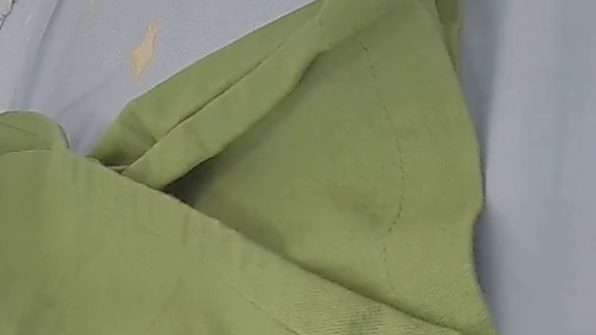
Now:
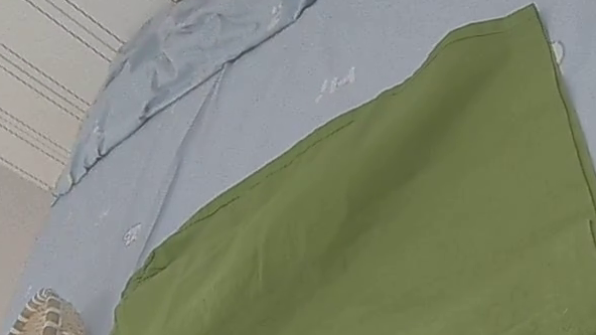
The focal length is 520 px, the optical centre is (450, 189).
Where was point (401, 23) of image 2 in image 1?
out of view
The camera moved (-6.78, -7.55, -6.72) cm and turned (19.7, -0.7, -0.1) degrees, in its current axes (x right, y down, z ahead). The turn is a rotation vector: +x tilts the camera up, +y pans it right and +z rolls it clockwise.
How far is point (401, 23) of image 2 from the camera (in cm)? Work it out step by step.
In image 1: out of view, so can't triangulate
Estimated depth ≈ 48.6 cm
